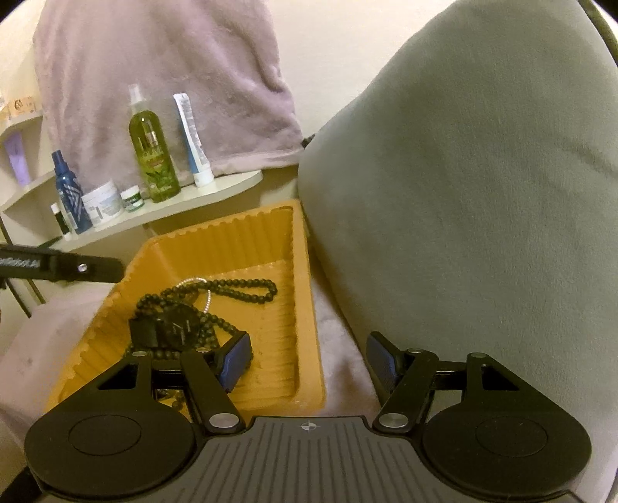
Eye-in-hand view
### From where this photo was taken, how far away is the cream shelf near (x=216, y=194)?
about 0.333 meters

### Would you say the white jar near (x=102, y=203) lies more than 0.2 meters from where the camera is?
yes

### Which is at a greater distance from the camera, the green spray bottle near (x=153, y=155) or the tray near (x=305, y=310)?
the green spray bottle

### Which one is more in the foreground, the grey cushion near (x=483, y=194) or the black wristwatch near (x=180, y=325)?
the grey cushion

